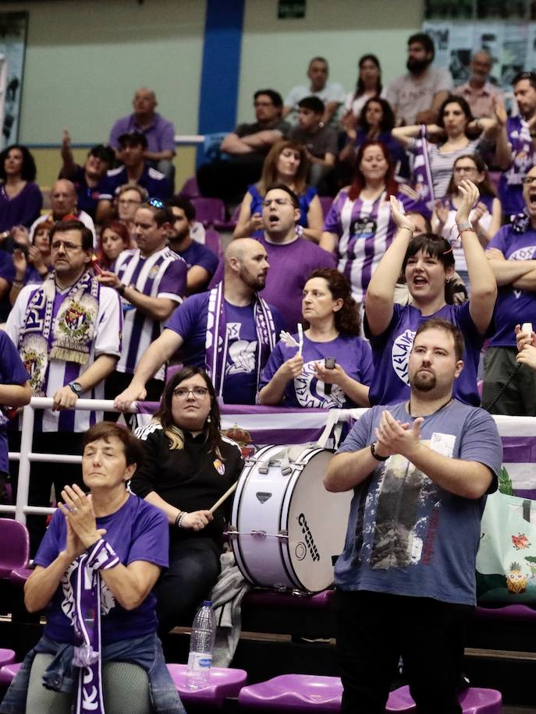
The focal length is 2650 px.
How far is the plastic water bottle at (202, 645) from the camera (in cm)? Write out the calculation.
Opposite edges: (207, 600), (195, 690)
Actual span ≈ 35.3 cm
Span in the image = sqrt((207 - 195)^2 + (690 - 600)^2) = 91 px
Depth = focal length * actual span / span in the image = 2650 * 35.3 / 91 = 1028.0 cm
